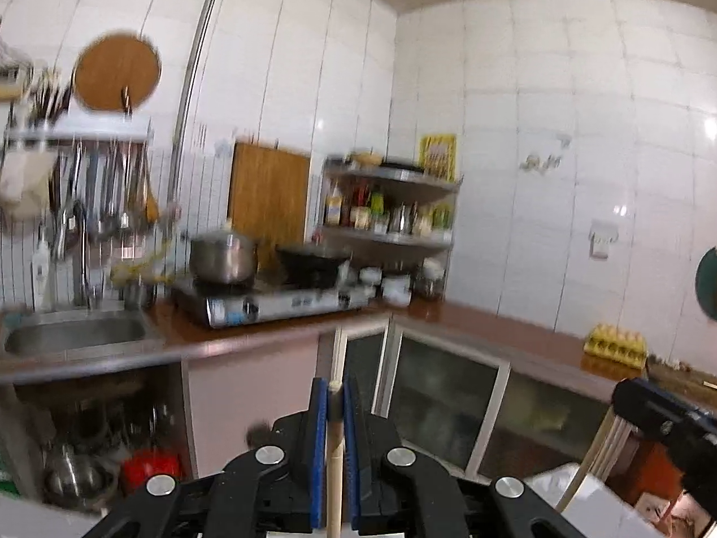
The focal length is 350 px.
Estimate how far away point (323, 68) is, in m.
1.595
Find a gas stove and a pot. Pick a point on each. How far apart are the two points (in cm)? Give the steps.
Gas stove: at (219, 306), depth ~ 98.7 cm
Pot: at (222, 257), depth ~ 108.7 cm
Difference across the image ~ 15.8 cm
Depth difference = 108.7 - 98.7 = 10.0 cm
Straight-line distance = sqrt(difference across the image**2 + depth difference**2) = sqrt(15.8**2 + 10.0**2) = 18.7 cm
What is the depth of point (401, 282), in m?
1.841
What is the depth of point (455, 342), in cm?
127.4
